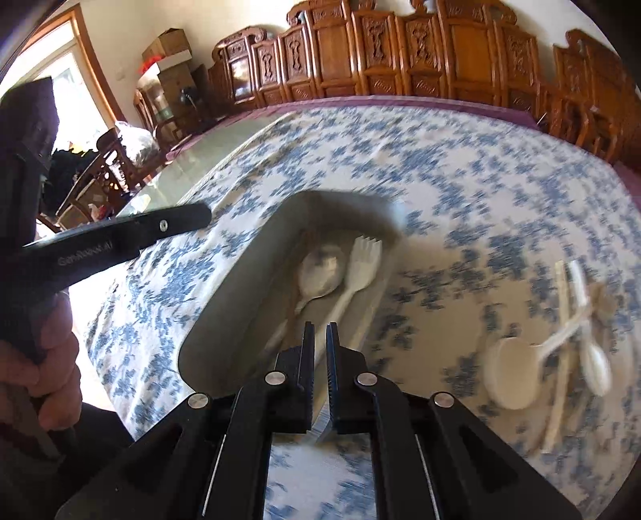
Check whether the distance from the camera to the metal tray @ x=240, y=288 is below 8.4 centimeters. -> no
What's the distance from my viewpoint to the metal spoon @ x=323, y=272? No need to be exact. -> That's 22 centimeters.
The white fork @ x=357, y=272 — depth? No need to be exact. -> That's 22 centimeters.
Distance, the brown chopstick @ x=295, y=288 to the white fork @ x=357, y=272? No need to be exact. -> I'd say 6 centimeters.
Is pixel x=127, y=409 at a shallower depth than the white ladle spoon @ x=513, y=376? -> no
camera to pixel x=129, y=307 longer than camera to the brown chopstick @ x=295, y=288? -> yes
